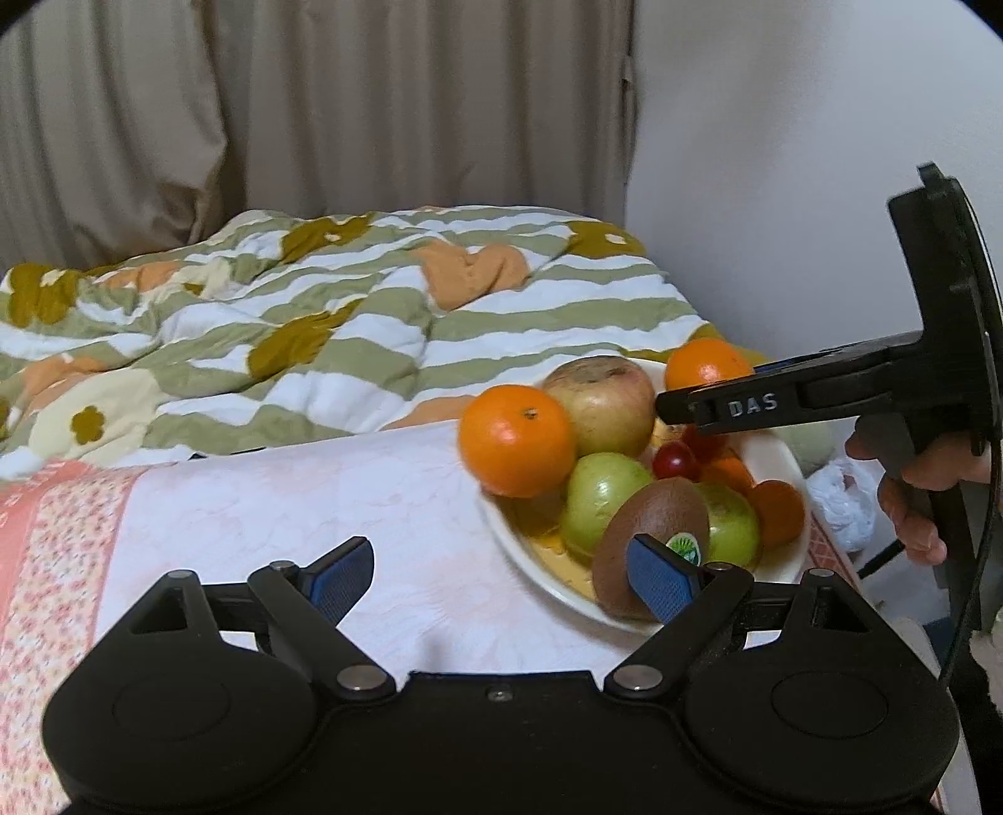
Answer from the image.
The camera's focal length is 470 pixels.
[request] Given the green striped duvet at <283, 329> and the brown kiwi at <666, 508>, return the one closer to the camera. Format: JSON
[reply] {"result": "brown kiwi"}
[request] What's the orange at <517, 434>'s width, in mm? Format: JSON
[reply] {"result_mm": 56}
[request] Who is nearer to the camera, the orange at <517, 434> or the cream plate at <764, 454>? Format: JSON
[reply] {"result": "orange"}
